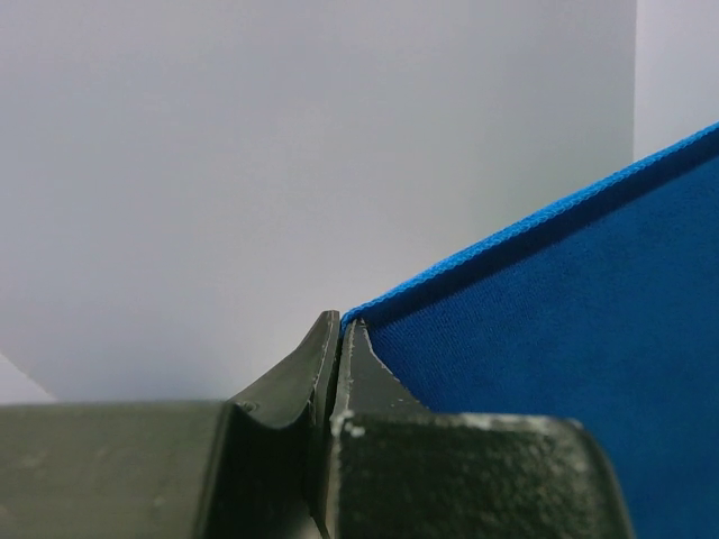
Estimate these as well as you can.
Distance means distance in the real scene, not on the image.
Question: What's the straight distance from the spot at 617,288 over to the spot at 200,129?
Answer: 59 centimetres

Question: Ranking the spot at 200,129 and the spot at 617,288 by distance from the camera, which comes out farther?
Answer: The spot at 200,129

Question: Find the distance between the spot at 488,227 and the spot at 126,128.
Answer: 64 centimetres

